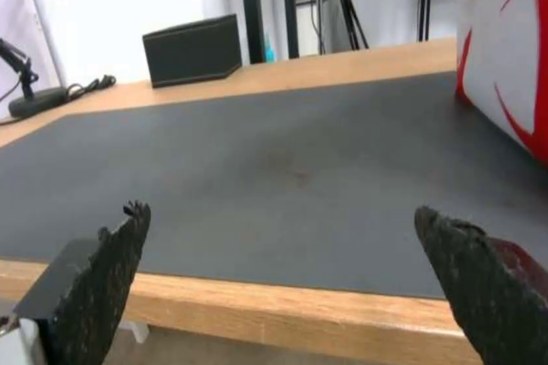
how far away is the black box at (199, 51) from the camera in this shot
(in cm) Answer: 73.3 centimetres
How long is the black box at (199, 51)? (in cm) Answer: 22.4 centimetres
